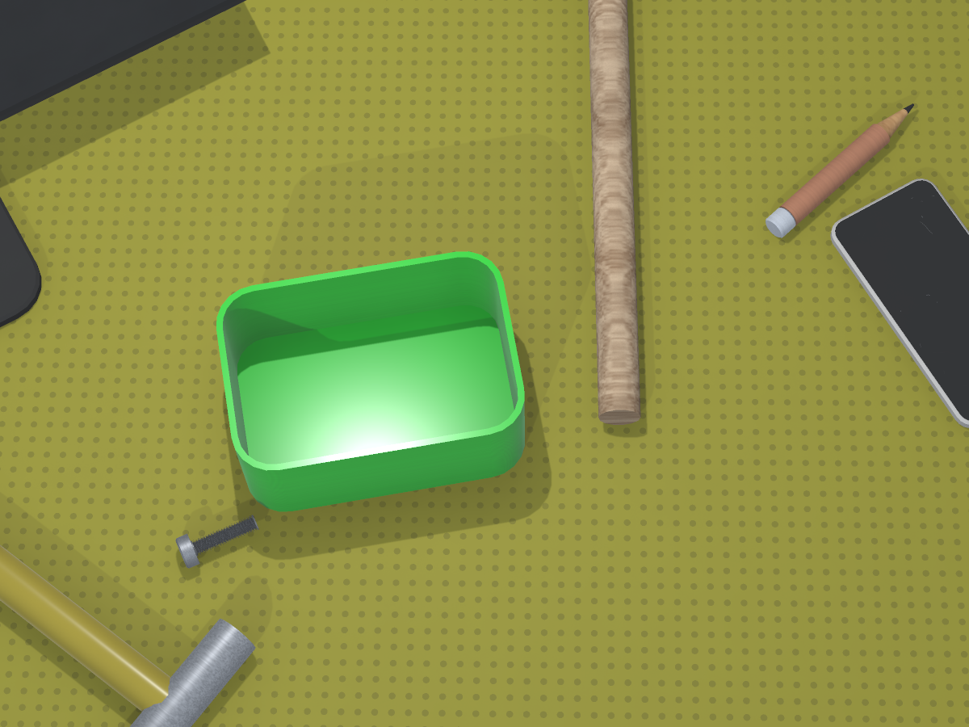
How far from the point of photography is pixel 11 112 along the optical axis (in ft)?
4.46

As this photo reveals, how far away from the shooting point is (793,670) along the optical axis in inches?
51.51

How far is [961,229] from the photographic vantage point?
140.3cm

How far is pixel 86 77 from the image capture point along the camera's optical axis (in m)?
1.37

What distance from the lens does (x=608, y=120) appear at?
1417 millimetres

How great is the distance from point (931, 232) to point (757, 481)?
0.19m

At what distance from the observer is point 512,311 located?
1.40 meters

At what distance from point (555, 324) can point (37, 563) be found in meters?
0.34

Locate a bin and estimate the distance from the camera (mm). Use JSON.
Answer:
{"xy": [372, 380], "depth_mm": 1378}

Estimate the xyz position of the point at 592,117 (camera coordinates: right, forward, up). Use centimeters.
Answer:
(6.7, 142.8, 15.3)

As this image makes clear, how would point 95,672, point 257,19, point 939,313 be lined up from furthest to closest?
point 257,19, point 939,313, point 95,672

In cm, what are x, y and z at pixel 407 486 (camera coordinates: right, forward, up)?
(-4.5, 134.6, -7.2)

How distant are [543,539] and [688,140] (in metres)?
0.28

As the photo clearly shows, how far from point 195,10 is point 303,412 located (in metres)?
0.25

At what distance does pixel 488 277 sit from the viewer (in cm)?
134.4

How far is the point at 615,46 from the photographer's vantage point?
1.44 metres

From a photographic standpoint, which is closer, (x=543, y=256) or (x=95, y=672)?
(x=95, y=672)
